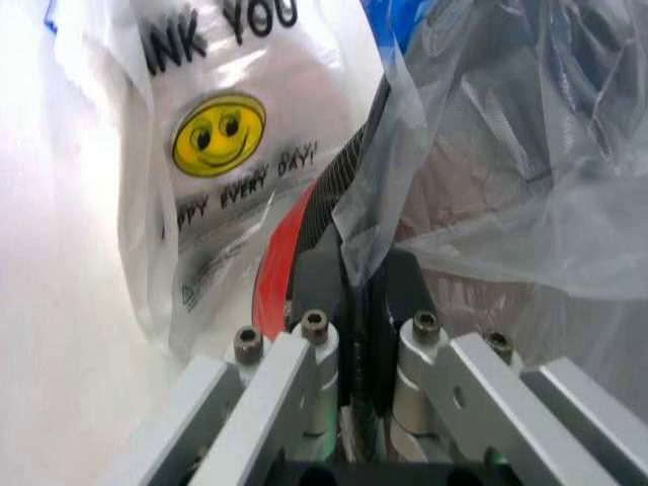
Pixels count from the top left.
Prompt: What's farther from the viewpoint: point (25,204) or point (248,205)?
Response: point (248,205)

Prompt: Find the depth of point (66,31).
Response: 9.5 inches

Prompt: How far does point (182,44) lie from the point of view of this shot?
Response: 13.8 inches

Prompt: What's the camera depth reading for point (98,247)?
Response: 14.0 inches

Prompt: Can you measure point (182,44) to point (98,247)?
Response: 7.5 inches

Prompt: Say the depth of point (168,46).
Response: 13.5 inches

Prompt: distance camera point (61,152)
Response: 12.4 inches

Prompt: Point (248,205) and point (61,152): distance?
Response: 7.7 inches

